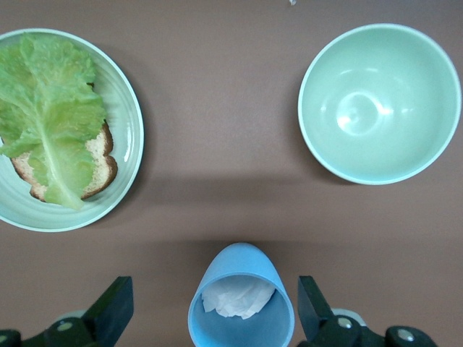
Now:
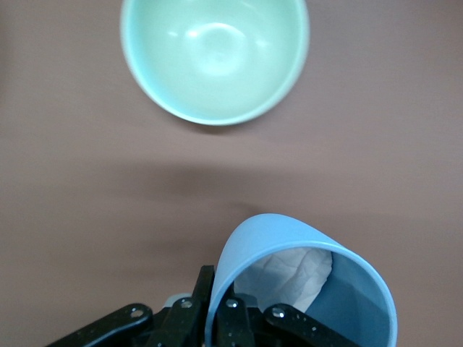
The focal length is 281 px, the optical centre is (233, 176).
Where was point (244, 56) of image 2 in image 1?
[381, 114]
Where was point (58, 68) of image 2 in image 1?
[215, 140]
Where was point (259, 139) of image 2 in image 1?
[394, 183]
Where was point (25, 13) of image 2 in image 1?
[189, 99]
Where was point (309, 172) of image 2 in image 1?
[444, 209]
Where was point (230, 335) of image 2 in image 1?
on the gripper
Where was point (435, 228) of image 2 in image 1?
out of view
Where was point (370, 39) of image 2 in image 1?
out of view
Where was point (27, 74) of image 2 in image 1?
[190, 149]
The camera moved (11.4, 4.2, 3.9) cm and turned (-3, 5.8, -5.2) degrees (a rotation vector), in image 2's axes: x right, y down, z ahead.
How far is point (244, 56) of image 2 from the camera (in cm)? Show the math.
Same point in image 1: (381, 114)
Lens distortion: small
Corrected for the turn = (381, 114) rotated by (3, -5.8, 5.2) degrees = (353, 114)
Parallax in x = 353 − 244 = 109 px
Pixels from centre = 353 − 233 = 120 px
Depth = (focal length × move right − pixels from centre × move ahead) / parallax = (281 × 11.4 − 120 × 3.9) / 109 = (3203.4 − 468) / 109 = 2735.4 / 109 = 25.1 cm
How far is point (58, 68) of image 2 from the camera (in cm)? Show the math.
Same point in image 1: (215, 140)
Lens distortion: small
Corrected for the turn = (215, 140) rotated by (3, -5.8, 5.2) degrees = (190, 122)
Parallax in x = 190 − 58 = 132 px
Pixels from centre = 190 − 233 = -43 px
Depth = (focal length × move right − pixels from centre × move ahead) / parallax = (281 × 11.4 − (-43) × 3.9) / 132 = (3203.4 − (-167.7)) / 132 = 3371.1 / 132 = 25.5 cm
